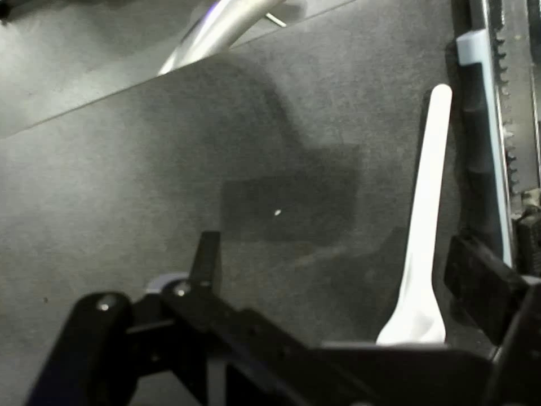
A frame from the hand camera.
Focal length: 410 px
more distant of the white plastic spoon at (424,225) / the utility knife at (524,124) - The white plastic spoon
the worktop at (67,225) depth - 18.0 centimetres
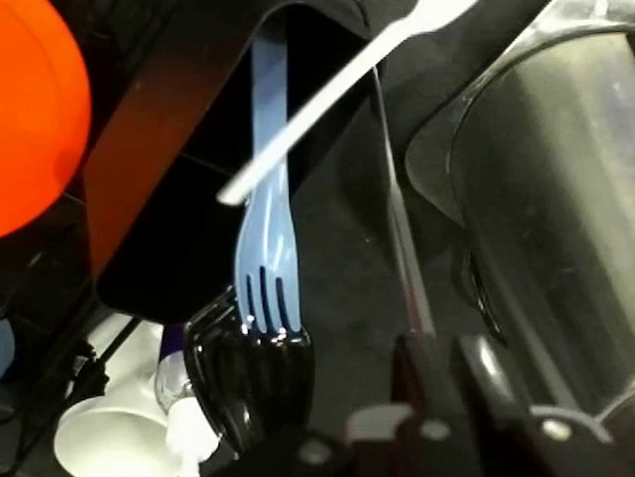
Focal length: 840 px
more distant of the spot at pixel (300,371) / the spot at pixel (402,395) - The spot at pixel (300,371)
the cutlery holder at (160,122) depth - 34.3 centimetres
